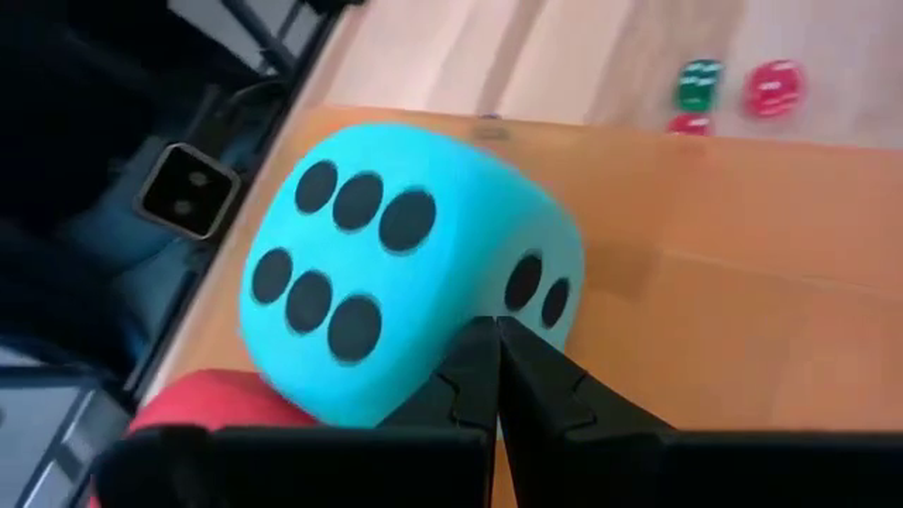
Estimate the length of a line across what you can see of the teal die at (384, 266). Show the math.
Physical size ≈ 9.3 cm
Endpoints: (240, 326), (551, 197)
Size in pixels = sqrt((551 - 240)^2 + (326 - 197)^2) = 337 px
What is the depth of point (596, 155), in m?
0.190
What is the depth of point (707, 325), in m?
0.153
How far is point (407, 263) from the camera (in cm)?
10.5
